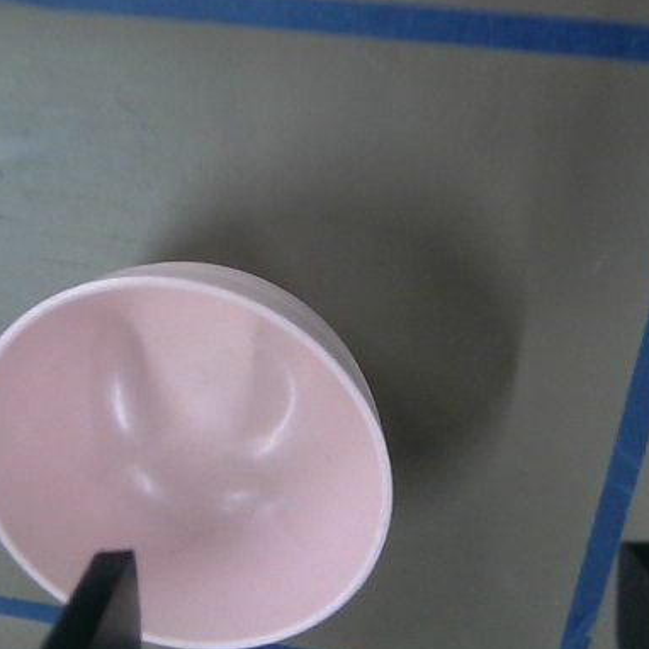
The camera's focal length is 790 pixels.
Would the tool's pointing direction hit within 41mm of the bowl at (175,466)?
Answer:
no
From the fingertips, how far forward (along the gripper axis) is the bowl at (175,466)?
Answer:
about 111mm
